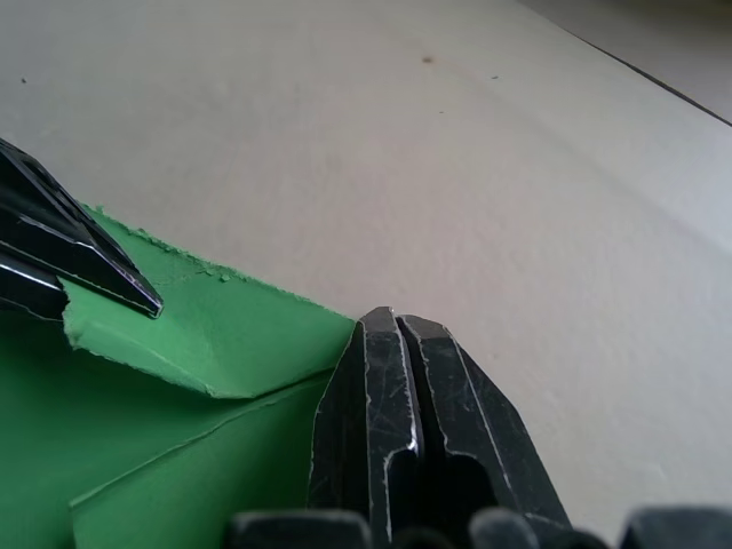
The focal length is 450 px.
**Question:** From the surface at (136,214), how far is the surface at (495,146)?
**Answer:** roughly 10.3cm

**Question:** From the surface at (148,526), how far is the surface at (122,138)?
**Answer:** roughly 10.1cm

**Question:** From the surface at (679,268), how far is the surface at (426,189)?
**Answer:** roughly 7.0cm

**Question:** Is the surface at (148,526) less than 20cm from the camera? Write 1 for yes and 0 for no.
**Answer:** 1

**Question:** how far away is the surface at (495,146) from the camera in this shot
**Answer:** roughly 13.5cm

